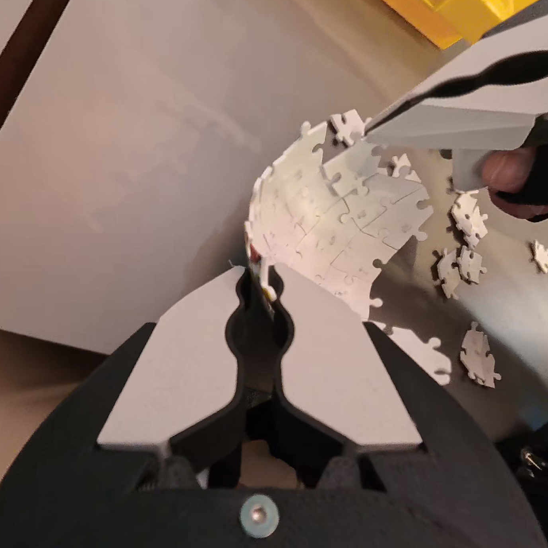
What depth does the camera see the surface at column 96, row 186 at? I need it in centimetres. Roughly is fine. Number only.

14

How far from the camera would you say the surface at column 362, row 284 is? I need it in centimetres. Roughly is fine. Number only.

19

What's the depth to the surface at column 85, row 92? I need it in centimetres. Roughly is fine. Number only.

14

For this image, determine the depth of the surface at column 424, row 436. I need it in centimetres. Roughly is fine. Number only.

6

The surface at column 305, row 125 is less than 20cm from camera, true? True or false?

True

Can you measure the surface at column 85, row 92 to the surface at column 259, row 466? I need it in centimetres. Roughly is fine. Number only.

22

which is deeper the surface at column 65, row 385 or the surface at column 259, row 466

surface at column 259, row 466

